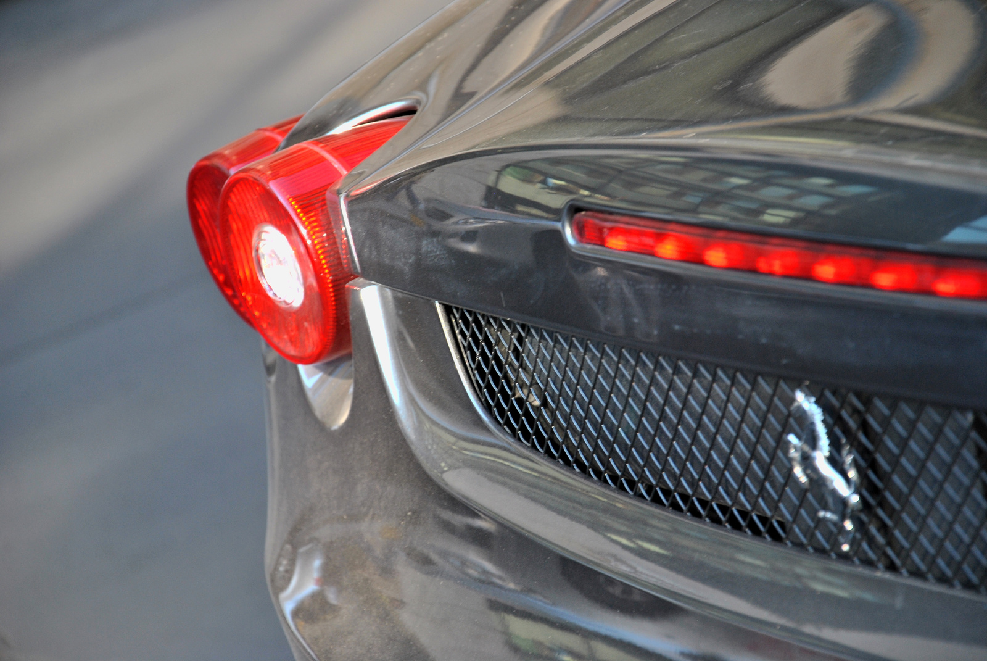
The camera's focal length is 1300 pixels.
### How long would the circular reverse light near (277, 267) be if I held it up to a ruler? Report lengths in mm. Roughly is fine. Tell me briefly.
Roughly 67 mm.

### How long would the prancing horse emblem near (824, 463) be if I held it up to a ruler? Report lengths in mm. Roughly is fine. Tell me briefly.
Roughly 100 mm.

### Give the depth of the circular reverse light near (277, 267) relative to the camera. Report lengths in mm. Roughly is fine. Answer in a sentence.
It's 983 mm away.

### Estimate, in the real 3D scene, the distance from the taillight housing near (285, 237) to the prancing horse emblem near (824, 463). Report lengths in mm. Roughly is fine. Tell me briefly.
Around 422 mm.

